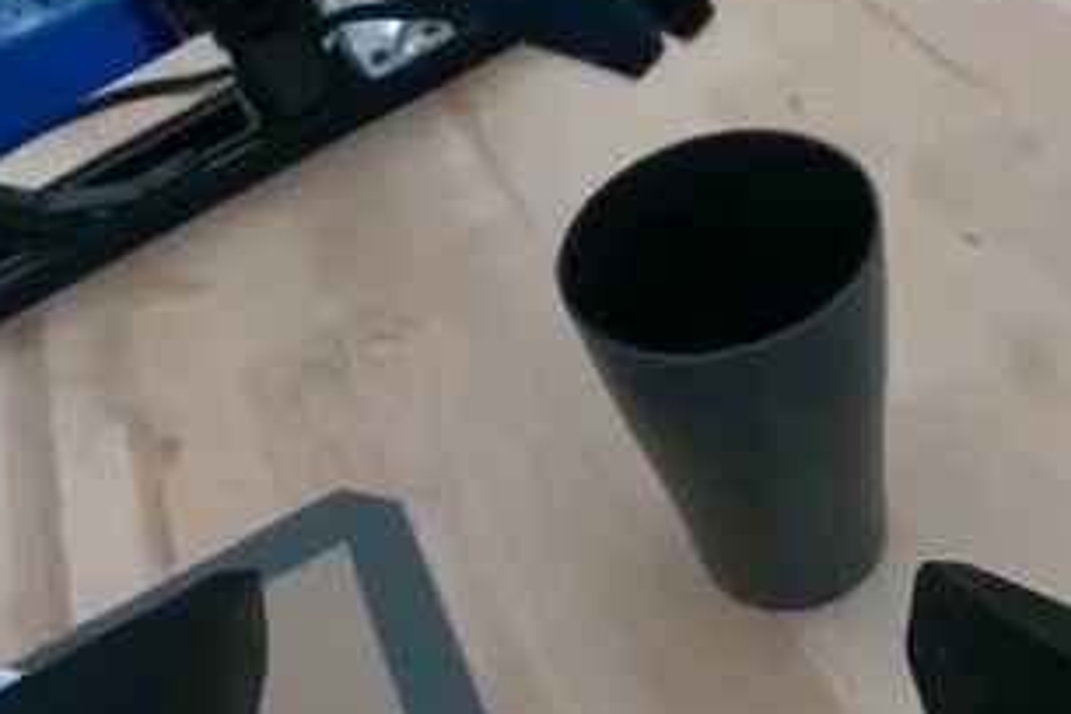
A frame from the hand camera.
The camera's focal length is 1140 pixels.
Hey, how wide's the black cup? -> 6.9 cm.
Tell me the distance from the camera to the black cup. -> 30.7 cm.
